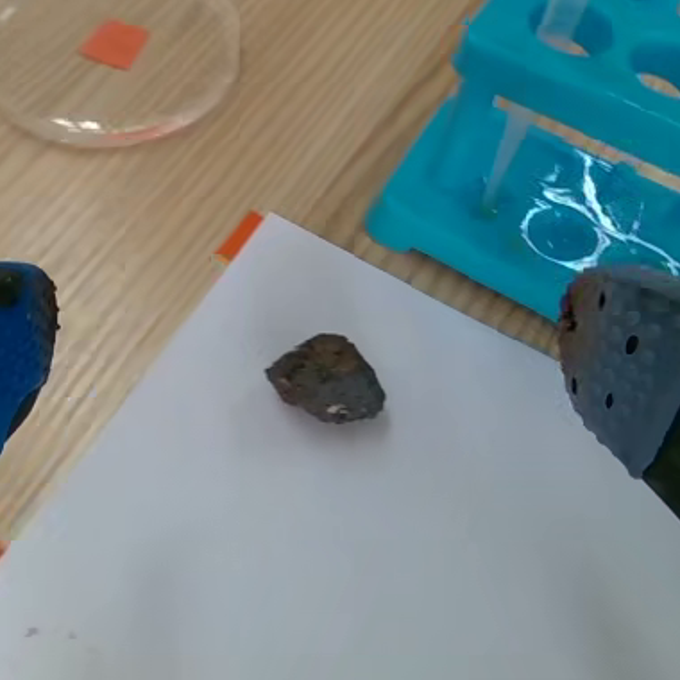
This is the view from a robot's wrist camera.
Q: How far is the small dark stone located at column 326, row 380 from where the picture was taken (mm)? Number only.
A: 165
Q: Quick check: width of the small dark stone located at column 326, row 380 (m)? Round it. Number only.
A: 0.02
